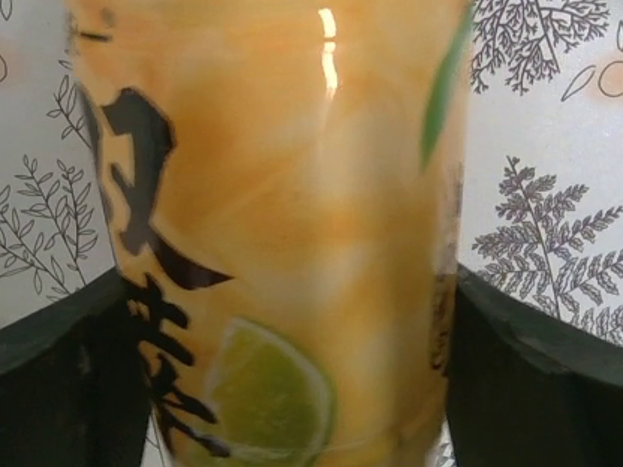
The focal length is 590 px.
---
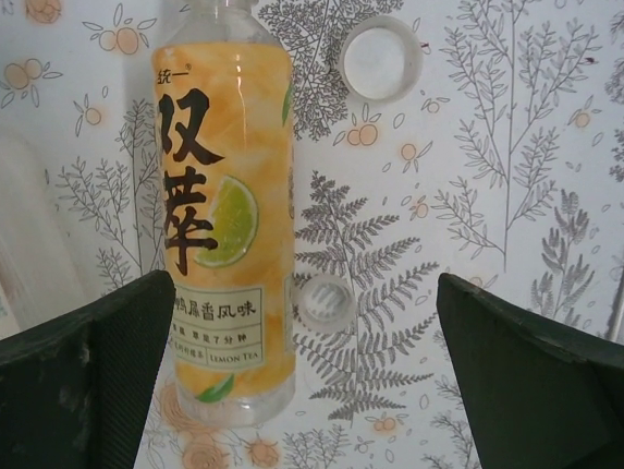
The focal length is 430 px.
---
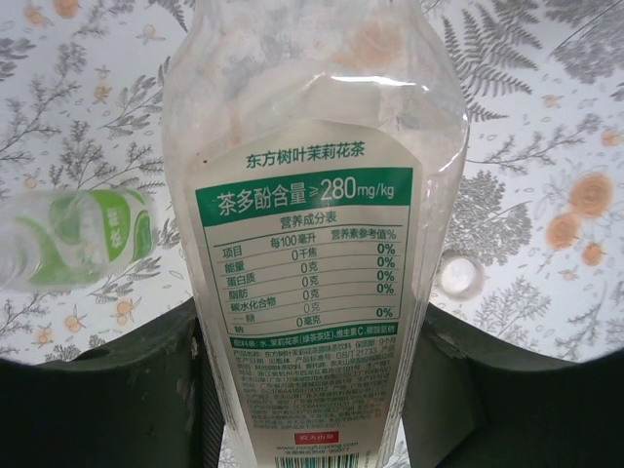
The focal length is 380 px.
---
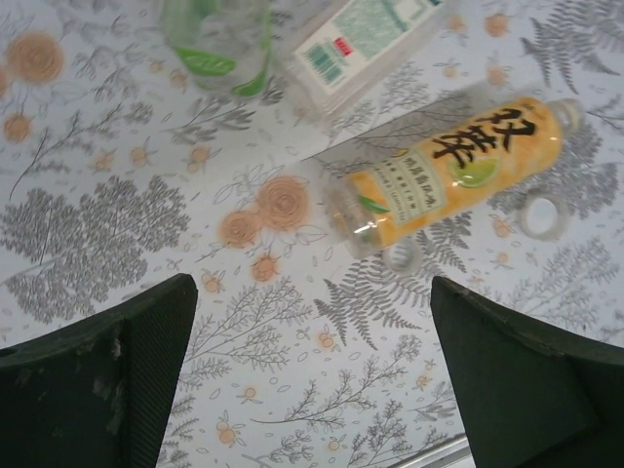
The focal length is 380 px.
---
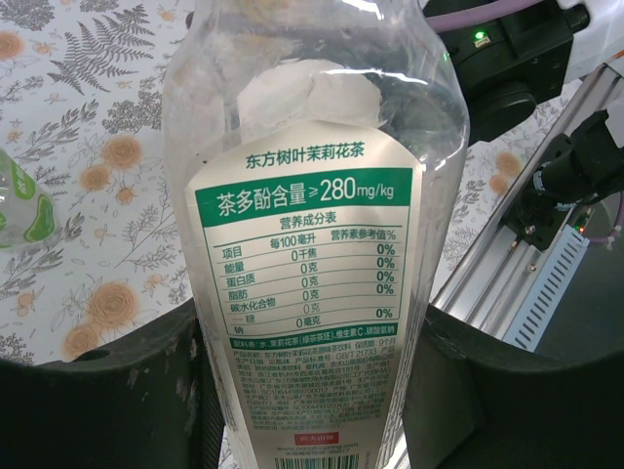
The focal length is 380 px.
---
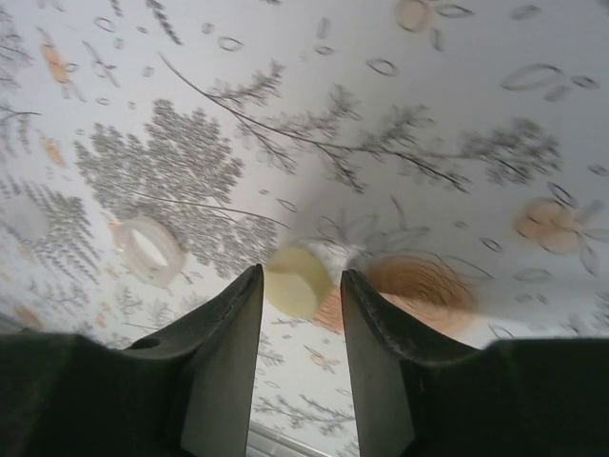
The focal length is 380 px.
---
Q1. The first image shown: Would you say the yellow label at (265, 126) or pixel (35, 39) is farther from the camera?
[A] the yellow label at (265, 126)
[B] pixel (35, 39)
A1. B

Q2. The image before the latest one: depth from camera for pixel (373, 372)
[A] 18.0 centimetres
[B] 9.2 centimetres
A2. B

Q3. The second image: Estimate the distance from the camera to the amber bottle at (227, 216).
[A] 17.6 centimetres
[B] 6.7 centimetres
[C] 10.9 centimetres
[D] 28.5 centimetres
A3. A

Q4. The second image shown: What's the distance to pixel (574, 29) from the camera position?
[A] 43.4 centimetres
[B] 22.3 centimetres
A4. B

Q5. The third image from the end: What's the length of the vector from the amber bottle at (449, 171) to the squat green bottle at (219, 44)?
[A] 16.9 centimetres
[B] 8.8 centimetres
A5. A

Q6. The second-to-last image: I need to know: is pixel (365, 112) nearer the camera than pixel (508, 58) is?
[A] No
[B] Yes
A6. B

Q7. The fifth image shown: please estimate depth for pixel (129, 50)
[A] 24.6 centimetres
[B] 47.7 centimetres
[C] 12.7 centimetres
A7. B

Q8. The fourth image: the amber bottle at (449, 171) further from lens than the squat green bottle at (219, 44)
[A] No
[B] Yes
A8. B

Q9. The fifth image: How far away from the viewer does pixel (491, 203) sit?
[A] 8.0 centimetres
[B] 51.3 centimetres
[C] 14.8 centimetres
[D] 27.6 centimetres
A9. B

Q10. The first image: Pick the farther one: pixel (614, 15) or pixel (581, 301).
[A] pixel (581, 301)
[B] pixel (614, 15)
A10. A

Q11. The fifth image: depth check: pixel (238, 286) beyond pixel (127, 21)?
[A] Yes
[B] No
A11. B

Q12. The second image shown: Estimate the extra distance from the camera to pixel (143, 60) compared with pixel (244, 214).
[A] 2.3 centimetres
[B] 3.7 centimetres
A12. B

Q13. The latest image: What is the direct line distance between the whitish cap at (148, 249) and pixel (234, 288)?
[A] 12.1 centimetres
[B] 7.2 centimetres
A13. A

